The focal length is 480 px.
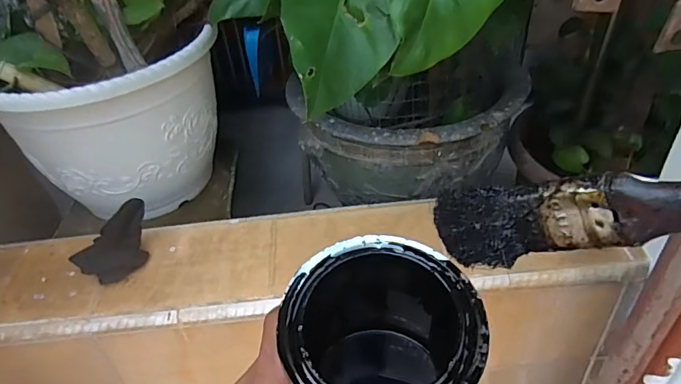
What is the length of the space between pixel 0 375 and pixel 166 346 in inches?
10.43

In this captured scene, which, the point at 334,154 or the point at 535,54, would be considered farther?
the point at 535,54

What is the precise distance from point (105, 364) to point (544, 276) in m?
0.63

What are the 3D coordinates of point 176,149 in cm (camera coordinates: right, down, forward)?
(-27.1, -7.0, 78.6)

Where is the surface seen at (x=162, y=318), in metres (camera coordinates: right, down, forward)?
(-0.241, 0.172, 0.646)

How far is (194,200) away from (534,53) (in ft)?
3.69

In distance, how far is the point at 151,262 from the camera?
704 mm

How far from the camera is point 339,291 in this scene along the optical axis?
0.42 m

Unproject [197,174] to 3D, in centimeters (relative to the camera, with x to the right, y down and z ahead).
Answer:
(-26.5, -3.3, 88.2)

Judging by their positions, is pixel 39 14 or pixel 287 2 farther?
pixel 39 14

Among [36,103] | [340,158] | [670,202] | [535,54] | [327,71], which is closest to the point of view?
[670,202]

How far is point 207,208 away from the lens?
902 millimetres

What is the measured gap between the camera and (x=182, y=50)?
0.70 metres

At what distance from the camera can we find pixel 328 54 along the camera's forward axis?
0.48 m

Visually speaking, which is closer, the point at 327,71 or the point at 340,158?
the point at 327,71

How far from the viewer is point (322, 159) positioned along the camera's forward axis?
873 millimetres

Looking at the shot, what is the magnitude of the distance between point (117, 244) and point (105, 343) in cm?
13.6

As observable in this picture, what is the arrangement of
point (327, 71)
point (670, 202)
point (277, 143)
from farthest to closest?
point (277, 143)
point (327, 71)
point (670, 202)

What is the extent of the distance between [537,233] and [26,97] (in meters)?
0.69

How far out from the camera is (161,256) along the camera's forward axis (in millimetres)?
712

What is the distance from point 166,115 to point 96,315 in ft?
1.01

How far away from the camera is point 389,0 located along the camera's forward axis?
47.8 centimetres

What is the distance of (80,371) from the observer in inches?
27.48
